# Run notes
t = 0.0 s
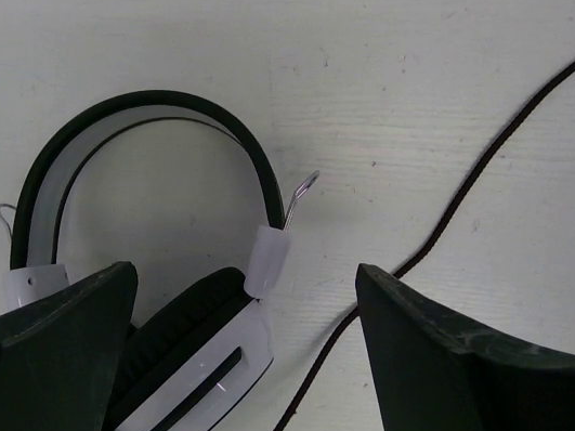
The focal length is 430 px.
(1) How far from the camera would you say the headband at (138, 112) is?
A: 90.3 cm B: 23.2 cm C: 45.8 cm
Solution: B
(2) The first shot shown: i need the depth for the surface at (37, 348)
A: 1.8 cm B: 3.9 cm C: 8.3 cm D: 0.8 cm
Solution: C
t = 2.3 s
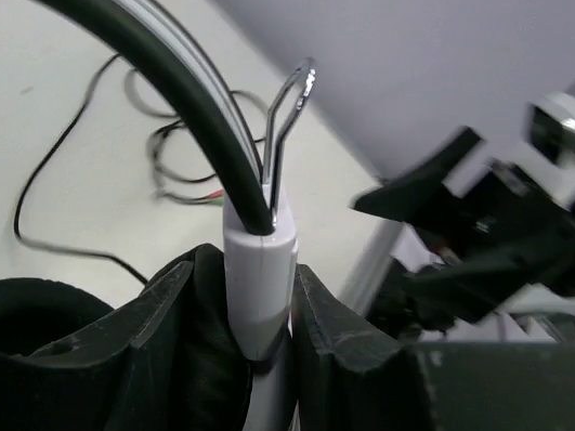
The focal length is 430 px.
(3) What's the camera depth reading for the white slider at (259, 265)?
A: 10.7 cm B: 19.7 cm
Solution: A
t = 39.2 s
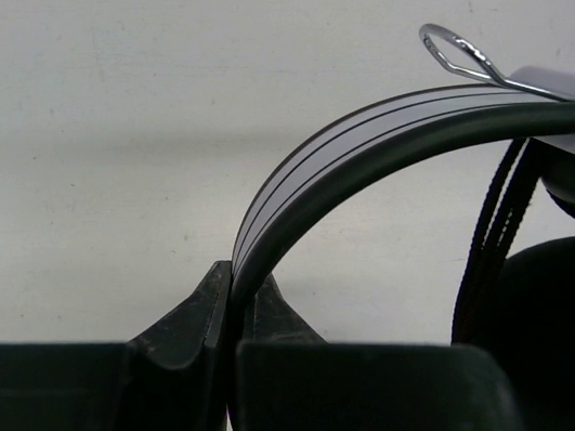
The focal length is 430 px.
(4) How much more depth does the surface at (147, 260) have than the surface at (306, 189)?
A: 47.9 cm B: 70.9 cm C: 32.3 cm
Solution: C
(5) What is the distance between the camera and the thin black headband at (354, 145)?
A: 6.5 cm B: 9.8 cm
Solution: B
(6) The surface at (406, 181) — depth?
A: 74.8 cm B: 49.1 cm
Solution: B
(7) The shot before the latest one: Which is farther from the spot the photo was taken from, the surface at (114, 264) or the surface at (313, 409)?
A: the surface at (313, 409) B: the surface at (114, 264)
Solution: B
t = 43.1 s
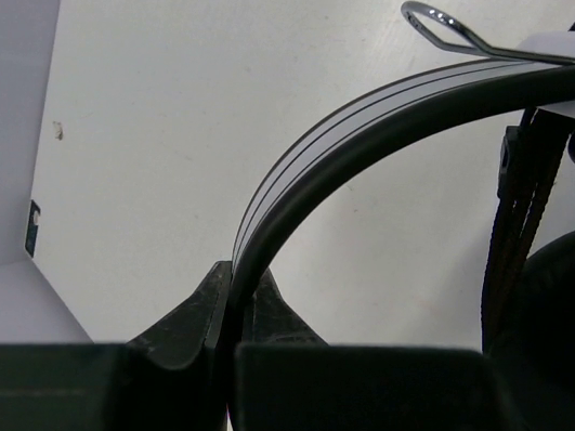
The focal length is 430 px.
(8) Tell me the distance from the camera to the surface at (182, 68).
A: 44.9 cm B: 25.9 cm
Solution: A
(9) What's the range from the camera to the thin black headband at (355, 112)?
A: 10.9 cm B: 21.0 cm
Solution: A
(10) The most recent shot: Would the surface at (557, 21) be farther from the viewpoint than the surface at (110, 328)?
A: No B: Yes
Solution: A
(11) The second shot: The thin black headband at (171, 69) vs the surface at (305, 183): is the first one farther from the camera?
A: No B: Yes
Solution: A
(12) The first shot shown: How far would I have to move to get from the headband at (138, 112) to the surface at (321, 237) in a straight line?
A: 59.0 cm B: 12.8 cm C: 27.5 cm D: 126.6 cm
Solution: B
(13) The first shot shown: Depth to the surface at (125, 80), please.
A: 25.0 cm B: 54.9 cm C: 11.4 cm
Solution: A
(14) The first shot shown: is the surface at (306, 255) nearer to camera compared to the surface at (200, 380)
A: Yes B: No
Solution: B
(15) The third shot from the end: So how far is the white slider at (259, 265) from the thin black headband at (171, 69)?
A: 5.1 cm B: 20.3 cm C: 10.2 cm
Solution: A
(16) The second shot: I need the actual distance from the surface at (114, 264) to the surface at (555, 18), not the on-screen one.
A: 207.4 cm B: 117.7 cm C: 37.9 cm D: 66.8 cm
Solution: D
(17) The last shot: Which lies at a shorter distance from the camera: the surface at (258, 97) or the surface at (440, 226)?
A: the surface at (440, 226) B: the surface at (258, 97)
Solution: A
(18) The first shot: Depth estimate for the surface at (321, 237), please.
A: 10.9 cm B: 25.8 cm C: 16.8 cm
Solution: B
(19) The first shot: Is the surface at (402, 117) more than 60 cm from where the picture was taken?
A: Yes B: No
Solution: B
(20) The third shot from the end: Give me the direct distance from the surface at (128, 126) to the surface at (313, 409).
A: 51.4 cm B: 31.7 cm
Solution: A
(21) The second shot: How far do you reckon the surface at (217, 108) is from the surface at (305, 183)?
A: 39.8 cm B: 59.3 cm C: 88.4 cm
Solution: B
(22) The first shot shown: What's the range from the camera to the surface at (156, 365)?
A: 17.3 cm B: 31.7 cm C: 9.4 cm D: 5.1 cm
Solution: A
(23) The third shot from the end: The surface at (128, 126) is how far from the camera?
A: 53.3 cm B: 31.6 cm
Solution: A
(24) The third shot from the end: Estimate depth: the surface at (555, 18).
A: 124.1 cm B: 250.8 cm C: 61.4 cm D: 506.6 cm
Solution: C
